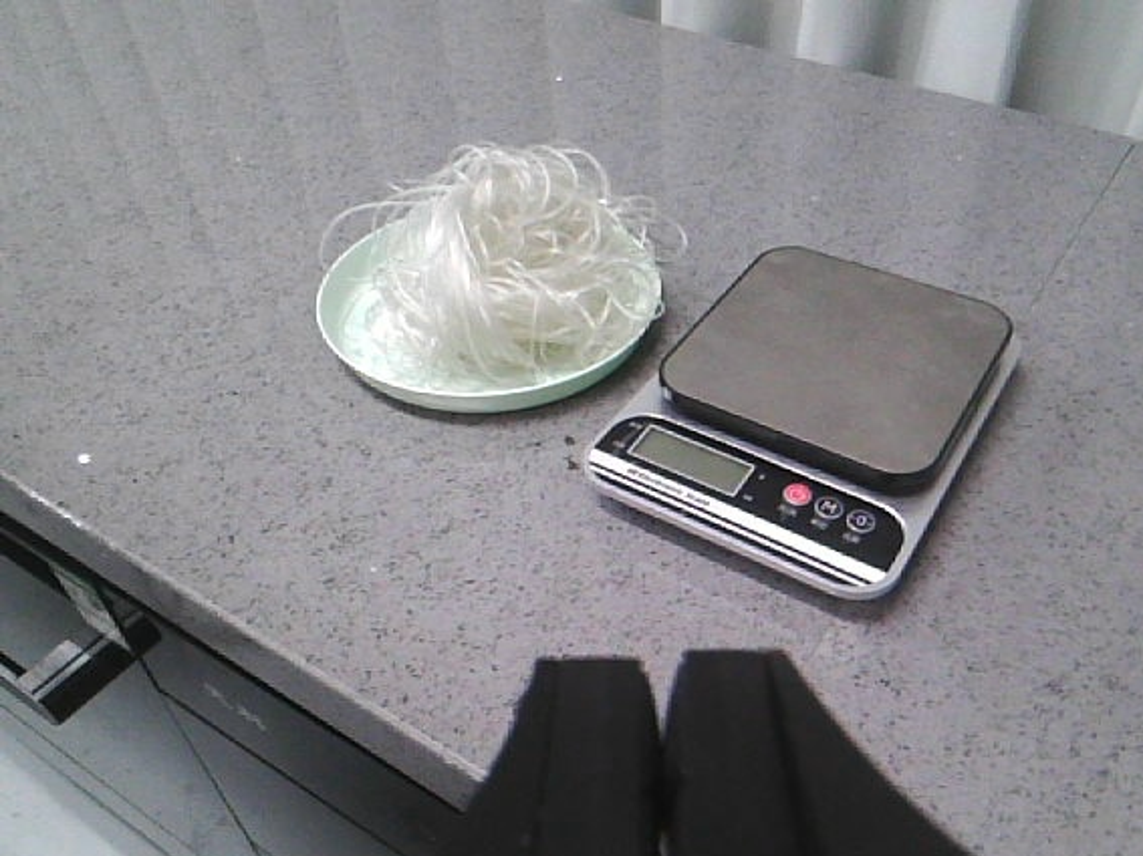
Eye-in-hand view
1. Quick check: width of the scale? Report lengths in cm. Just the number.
14.0
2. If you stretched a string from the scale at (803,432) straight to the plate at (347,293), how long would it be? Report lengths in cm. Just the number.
27.1
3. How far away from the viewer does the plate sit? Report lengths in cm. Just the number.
54.9
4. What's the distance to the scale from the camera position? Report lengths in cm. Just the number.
43.4
